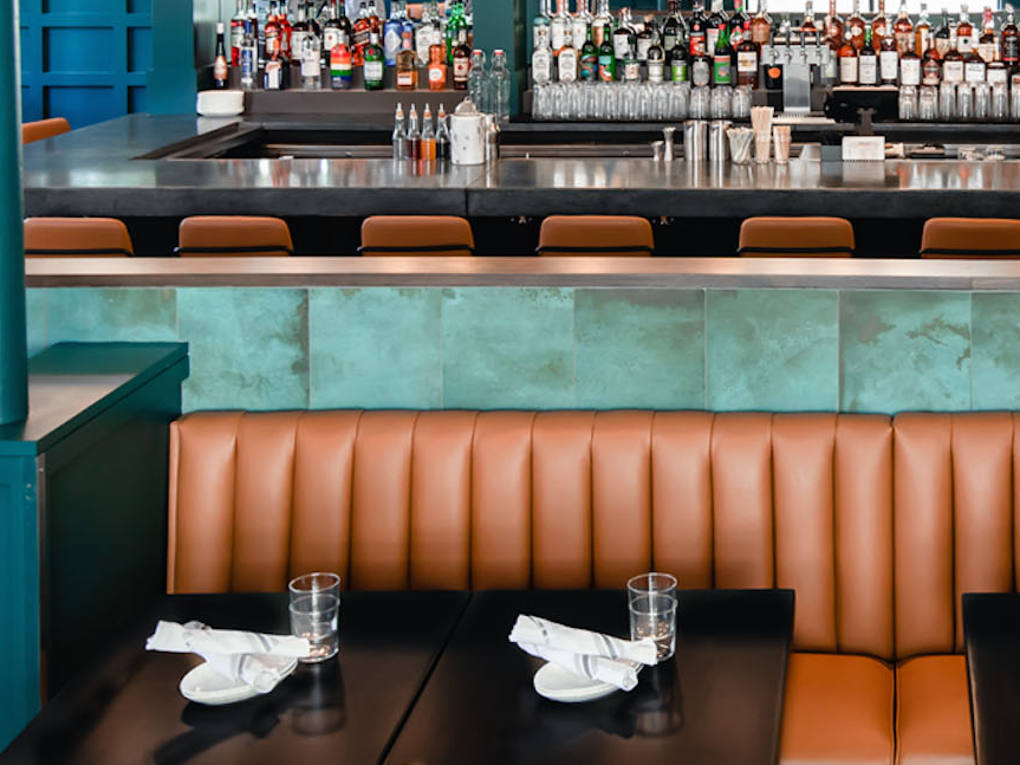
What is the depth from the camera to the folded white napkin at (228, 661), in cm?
271.5
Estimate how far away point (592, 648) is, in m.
2.727
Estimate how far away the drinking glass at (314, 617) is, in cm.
282.8
